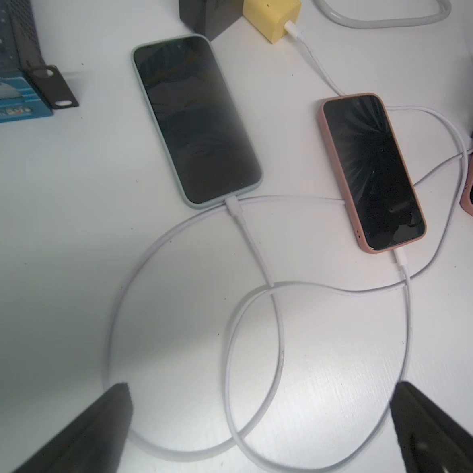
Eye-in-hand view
(1) Which direction and how far sideways to align the fingertips with the plug at (265, 19), in centimeters?
Solution: 0.5cm right
(2) Could you work out how far sideways the hand needs to shift to line up with the pink-cased black smartphone at (364, 151), in centimeters?
Solution: 10.3cm right
(3) I need to center on the small display at (195, 113). Shift left or right?
Solution: left
(4) Please estimate how far the small display at (195, 113) lies ahead of the gripper tips along its pointing axis. Answer in centimeters.
Solution: about 19.7cm
(5) Please report the distance between the lens and the pink-cased black smartphone at (364, 151). Answer in centimeters.
Solution: about 26.6cm
(6) How far should I advance the hand so its fingertips are level with the plug at (265, 19), in centimeters?
Solution: about 26.7cm
